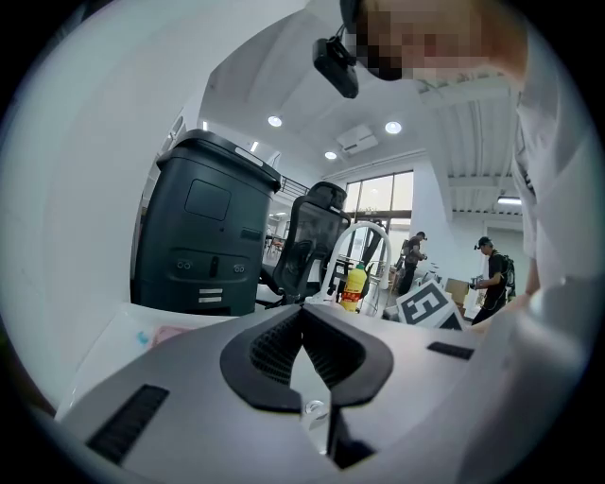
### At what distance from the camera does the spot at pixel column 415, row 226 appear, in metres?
3.508

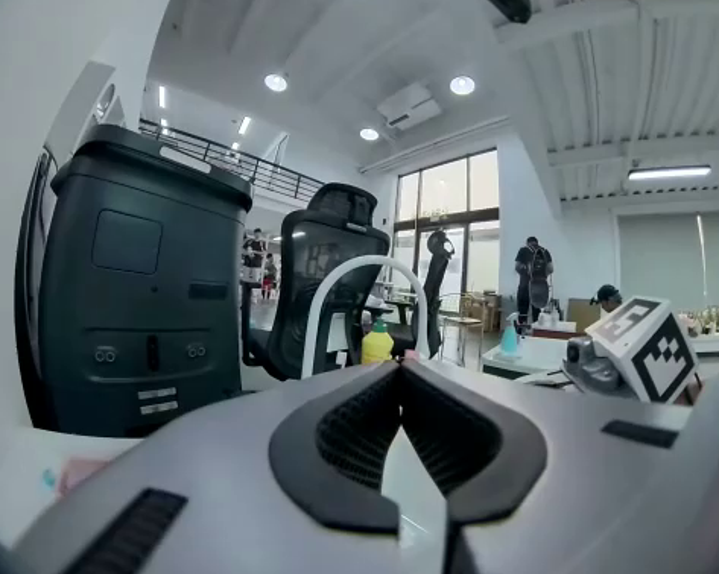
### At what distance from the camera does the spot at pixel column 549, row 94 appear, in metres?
1.186

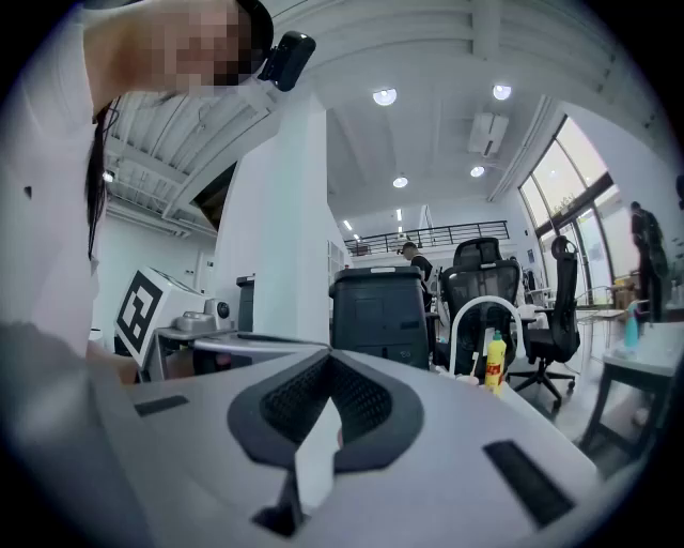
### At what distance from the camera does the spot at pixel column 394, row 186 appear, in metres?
5.092

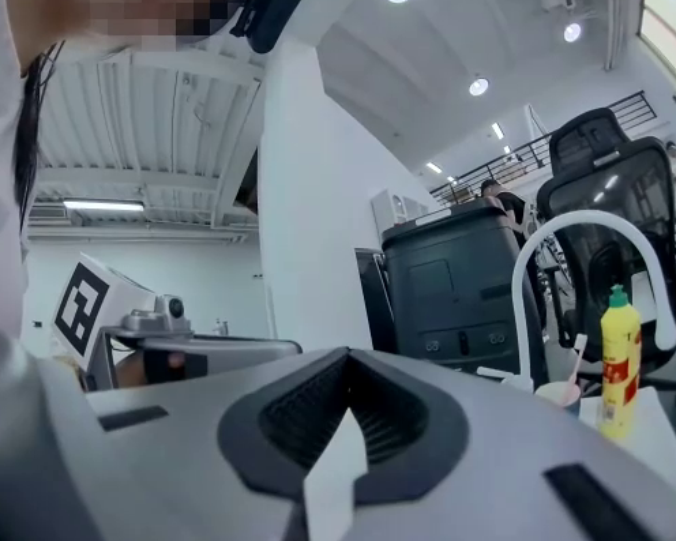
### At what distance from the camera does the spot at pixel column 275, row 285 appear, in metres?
0.687

